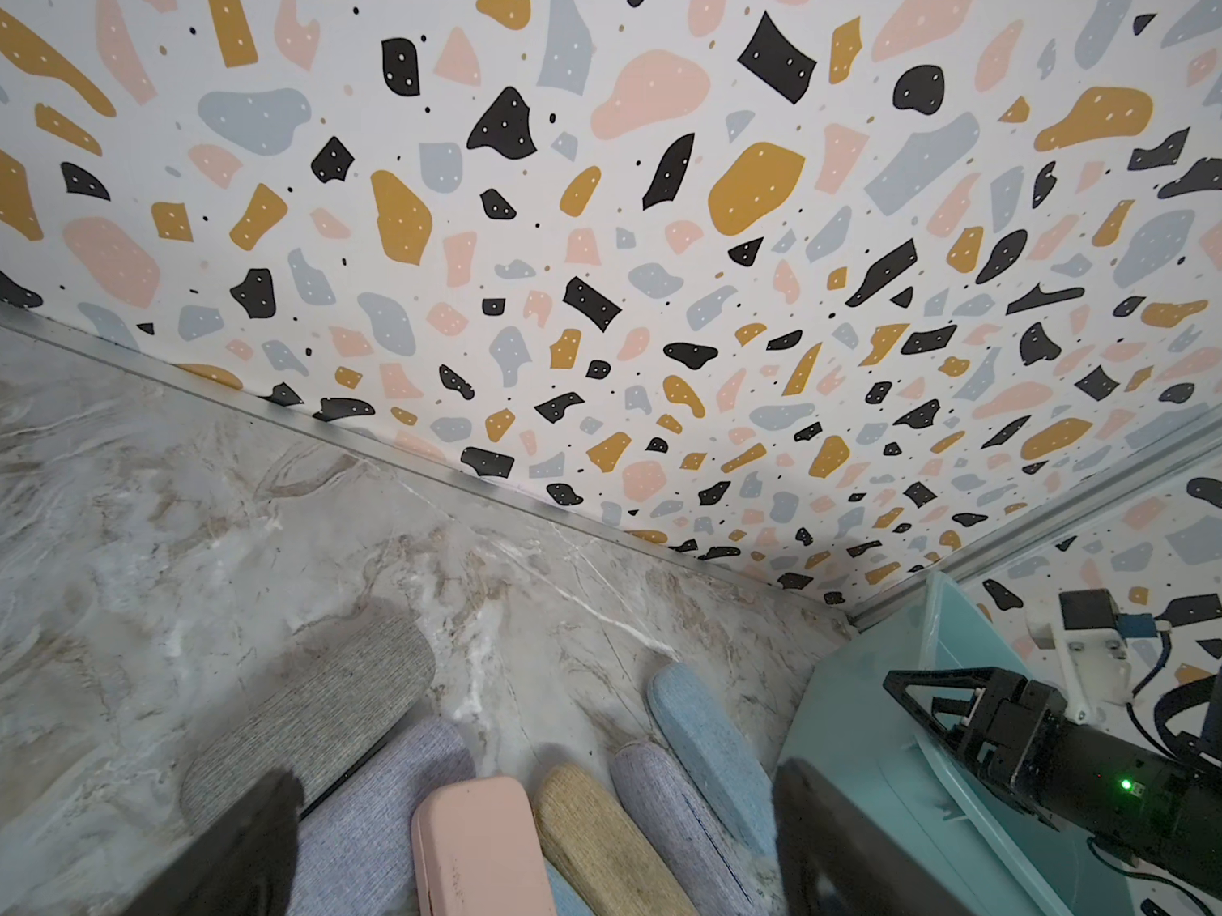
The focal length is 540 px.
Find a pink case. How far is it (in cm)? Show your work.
Location: (486, 897)
Opposite edges: (416, 878), (543, 861)
Apparent size = sqrt((543 - 416)^2 + (878 - 861)^2) = 128 px
True size: about 7.2 cm
Depth = focal length * true size / apparent size = 540 * 7.2 / 128 = 30.4 cm
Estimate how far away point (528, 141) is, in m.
0.351
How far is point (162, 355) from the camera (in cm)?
43.8
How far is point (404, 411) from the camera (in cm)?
50.3
